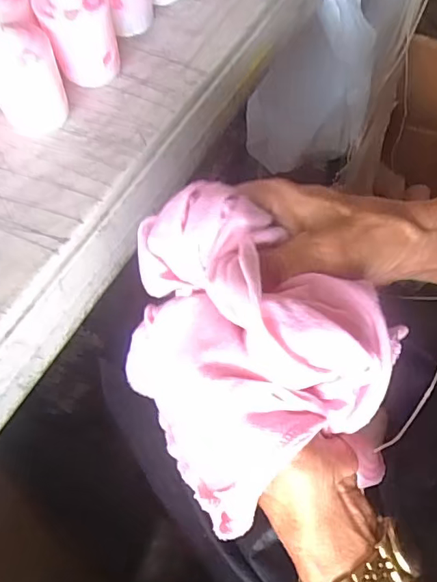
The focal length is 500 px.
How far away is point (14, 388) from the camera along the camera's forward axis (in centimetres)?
26.5

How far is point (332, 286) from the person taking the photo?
0.690 ft

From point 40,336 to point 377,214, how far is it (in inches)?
7.04

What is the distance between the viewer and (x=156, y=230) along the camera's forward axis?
0.23 metres

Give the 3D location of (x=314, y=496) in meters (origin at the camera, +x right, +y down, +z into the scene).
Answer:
(0.039, 0.084, 0.190)

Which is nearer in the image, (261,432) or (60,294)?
(261,432)

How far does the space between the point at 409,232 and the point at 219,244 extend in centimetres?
9.7

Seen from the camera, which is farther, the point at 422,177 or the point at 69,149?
the point at 422,177

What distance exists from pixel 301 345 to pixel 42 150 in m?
0.20

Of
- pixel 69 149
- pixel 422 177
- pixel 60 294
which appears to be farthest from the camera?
pixel 422 177

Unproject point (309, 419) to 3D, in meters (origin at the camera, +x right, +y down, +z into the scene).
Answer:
(0.037, 0.052, 0.192)

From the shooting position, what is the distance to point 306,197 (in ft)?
0.78

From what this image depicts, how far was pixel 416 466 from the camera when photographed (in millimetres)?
302

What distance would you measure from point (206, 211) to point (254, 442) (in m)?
0.10

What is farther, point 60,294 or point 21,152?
point 21,152

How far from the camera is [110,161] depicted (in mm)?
298

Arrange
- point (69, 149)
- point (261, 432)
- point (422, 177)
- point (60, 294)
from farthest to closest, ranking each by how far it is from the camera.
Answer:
point (422, 177), point (69, 149), point (60, 294), point (261, 432)

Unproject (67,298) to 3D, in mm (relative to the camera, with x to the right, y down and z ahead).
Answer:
(-78, 7, 280)

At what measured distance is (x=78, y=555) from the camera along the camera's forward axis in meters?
0.81

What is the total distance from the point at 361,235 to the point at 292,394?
0.09 meters

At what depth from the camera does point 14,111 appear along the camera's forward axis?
0.31 meters

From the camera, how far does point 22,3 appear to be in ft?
1.00

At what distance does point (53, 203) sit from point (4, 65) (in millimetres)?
70
